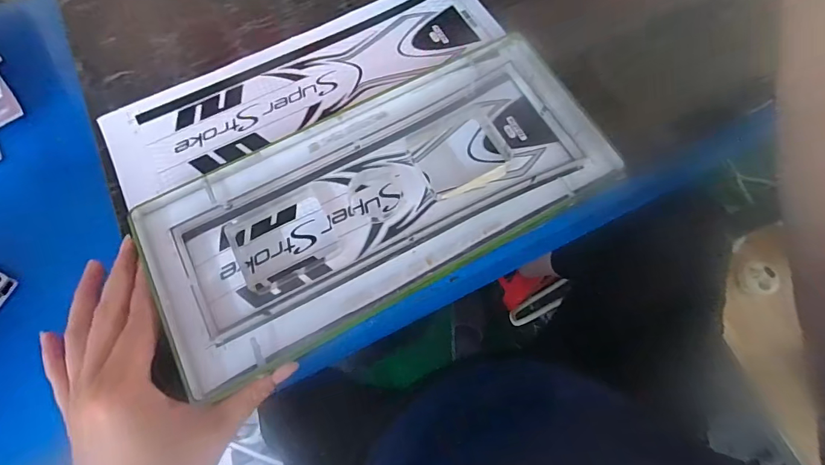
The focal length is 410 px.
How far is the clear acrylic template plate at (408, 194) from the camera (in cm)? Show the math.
Edge pixels: (158, 310), (577, 103)
True span ≈ 32.1 cm
Span in the image = √((577 − 158)² + (310 − 103)²) = 467 px
Distance = focal length × true span ÷ span in the image = 410 × 32.1 ÷ 467 = 28.2 cm
